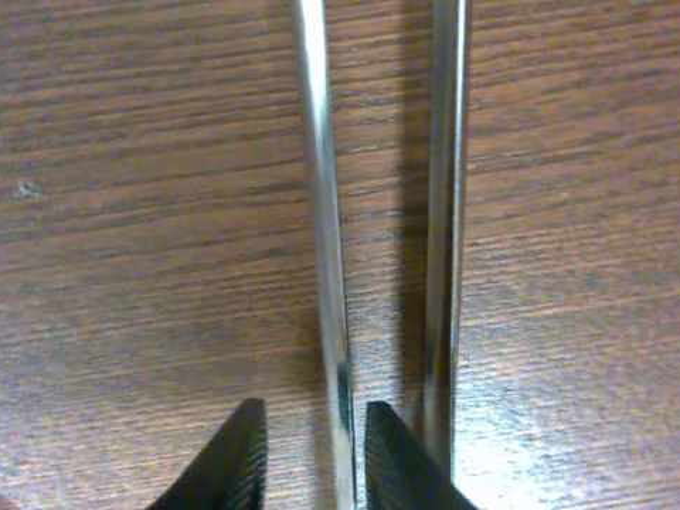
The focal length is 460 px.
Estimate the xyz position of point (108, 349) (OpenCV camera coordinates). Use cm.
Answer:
(-5.3, 2.2, 10.2)

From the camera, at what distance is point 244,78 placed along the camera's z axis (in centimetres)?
10.1

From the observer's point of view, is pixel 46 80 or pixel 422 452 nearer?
pixel 422 452

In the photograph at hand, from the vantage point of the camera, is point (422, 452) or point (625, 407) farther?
point (625, 407)

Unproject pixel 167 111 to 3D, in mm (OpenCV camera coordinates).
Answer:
(-38, -32, 99)

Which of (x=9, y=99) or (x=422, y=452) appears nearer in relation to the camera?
(x=422, y=452)

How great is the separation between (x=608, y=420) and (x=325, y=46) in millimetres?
113

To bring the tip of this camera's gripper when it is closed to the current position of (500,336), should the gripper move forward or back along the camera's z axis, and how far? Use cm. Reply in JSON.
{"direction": "forward", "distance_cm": 1.8}

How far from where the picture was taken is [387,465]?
68 mm

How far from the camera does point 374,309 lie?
0.356 ft

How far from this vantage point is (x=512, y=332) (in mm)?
113

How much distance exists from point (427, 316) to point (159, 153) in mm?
72

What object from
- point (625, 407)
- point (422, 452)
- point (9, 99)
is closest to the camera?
point (422, 452)

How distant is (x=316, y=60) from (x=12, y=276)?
8.3 centimetres

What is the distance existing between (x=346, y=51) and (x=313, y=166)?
27 millimetres

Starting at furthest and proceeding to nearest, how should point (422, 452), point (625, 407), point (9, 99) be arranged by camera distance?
point (625, 407) > point (9, 99) > point (422, 452)

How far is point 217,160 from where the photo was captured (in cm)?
10.1

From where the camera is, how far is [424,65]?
10.5 centimetres

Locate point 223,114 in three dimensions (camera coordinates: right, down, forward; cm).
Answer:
(-2.6, -3.1, 10.1)

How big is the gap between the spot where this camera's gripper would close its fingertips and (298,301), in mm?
27

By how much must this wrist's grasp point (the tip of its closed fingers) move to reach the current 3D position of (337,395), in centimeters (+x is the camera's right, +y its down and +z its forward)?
(0.6, -0.1, 1.4)

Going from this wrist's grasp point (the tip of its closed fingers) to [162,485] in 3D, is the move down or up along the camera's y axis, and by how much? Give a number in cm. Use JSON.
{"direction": "down", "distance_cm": 2.0}

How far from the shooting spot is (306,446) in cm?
10.9

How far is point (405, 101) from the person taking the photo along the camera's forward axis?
0.345 feet

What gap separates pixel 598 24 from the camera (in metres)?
0.11

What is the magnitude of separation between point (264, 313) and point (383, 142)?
0.05 metres
